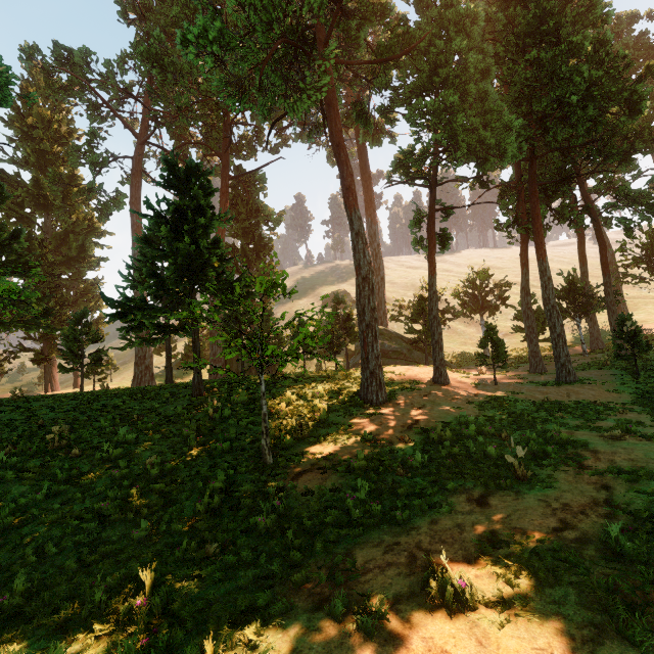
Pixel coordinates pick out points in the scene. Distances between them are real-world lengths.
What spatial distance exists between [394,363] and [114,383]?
31440 mm

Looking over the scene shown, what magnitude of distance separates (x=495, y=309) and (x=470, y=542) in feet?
106

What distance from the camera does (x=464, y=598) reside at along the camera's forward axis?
3850mm

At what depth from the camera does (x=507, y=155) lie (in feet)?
54.7

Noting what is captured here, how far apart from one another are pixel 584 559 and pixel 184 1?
1622 inches

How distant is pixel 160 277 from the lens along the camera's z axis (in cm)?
1562

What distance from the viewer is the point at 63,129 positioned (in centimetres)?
3997

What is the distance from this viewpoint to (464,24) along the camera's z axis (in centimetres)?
1712

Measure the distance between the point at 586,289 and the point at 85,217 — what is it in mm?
54581

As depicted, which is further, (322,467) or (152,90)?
(152,90)

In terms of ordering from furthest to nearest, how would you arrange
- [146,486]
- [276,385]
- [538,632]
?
[276,385], [146,486], [538,632]

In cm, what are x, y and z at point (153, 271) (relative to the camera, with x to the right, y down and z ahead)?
(-822, -264, 1552)

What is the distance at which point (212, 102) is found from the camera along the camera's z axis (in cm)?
3409

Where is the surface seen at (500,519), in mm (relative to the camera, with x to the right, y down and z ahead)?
(3068, 3412, 5793)

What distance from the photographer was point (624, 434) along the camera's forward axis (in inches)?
384

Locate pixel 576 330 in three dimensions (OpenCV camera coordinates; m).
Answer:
(27.53, 0.39, 36.03)

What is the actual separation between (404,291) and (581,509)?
5548 centimetres

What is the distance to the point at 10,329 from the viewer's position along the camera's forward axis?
2502 centimetres

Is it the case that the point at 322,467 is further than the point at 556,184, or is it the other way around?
the point at 556,184

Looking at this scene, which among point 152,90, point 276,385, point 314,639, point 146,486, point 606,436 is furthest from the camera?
point 152,90

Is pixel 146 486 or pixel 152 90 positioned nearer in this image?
pixel 146 486

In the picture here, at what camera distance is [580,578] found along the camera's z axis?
4047 mm

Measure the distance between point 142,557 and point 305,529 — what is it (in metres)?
2.89
